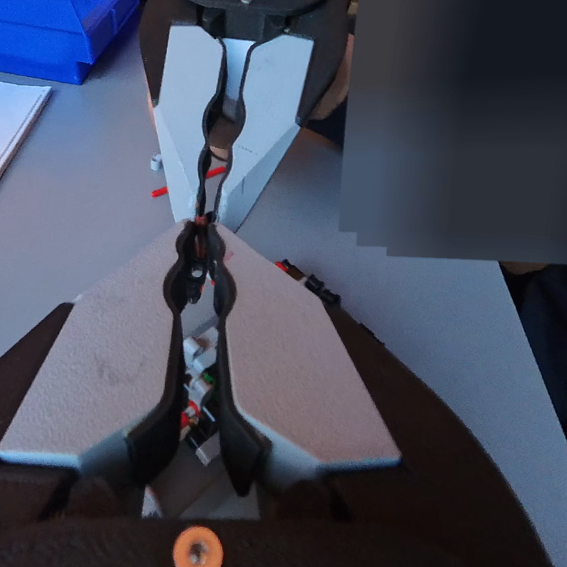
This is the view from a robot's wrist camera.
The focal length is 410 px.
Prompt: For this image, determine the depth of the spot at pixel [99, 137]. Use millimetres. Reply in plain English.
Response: The spot at pixel [99, 137] sits 312 mm from the camera.

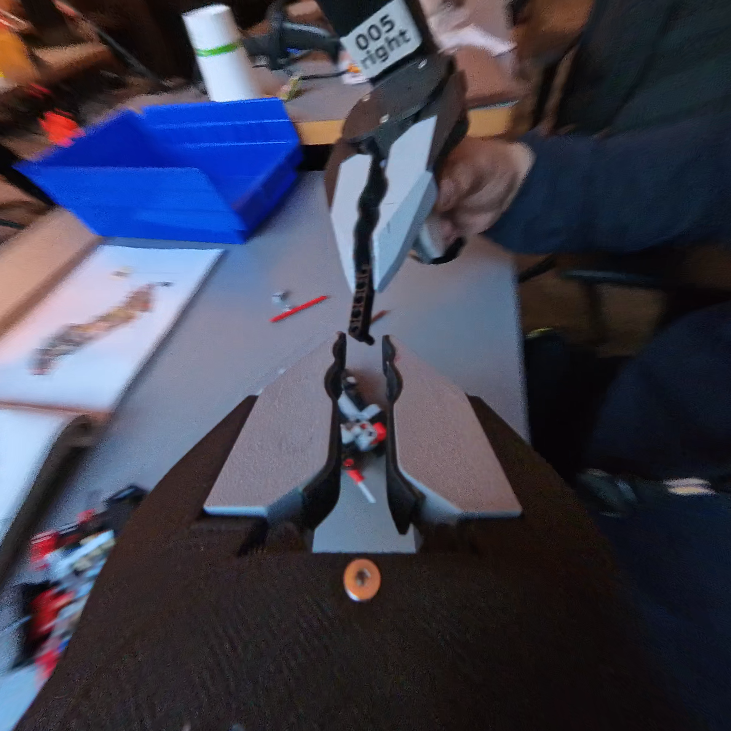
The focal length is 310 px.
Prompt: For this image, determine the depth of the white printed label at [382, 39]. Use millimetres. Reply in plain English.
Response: The white printed label at [382, 39] sits 181 mm from the camera.

